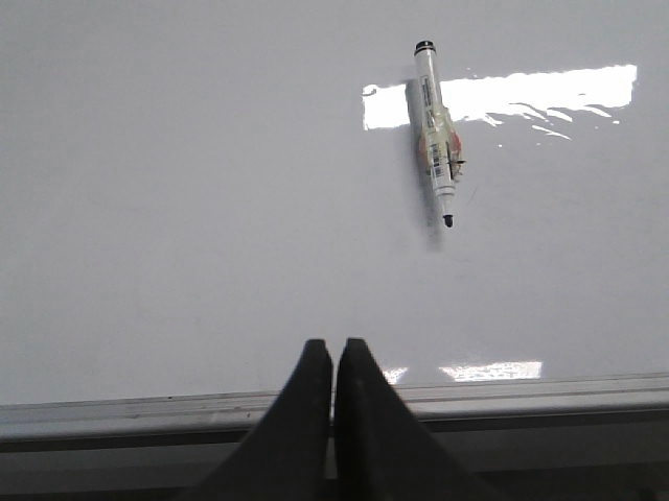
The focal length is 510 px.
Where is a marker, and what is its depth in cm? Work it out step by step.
Position in the image: (442, 141)
Endpoints: (424, 136), (453, 130)
Size in the image = √((453 - 424)² + (136 - 130)²) = 30 px
True size ≈ 2.1 cm
Depth = focal length × true size / size in the image = 510 × 2.1 / 30 = 35.7 cm
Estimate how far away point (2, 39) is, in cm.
39.0
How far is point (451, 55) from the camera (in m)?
0.395
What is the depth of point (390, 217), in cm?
35.0
